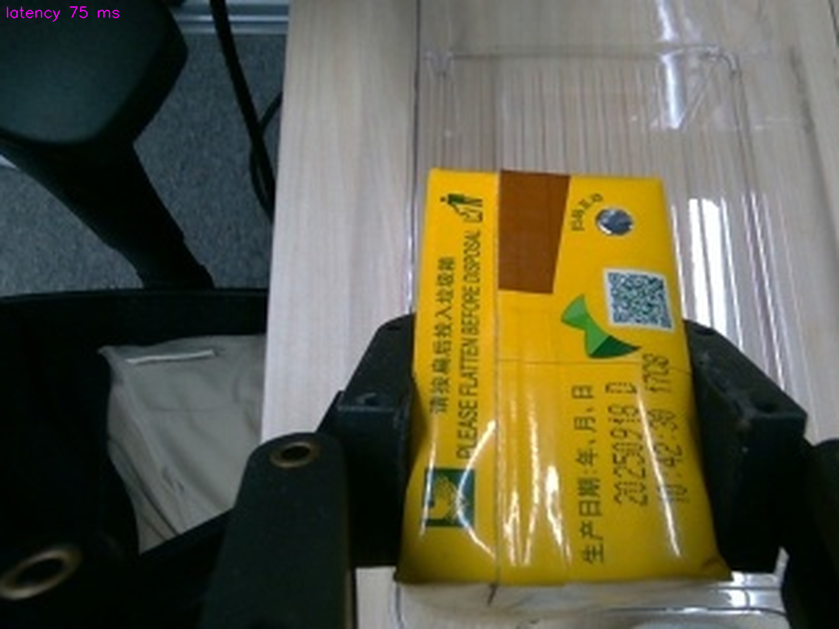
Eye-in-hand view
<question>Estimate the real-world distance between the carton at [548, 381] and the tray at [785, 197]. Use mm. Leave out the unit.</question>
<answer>252</answer>
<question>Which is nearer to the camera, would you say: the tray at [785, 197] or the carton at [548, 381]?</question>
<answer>carton</answer>
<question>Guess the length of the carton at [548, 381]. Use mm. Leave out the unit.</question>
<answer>54</answer>
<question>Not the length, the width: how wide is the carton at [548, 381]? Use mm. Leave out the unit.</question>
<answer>35</answer>
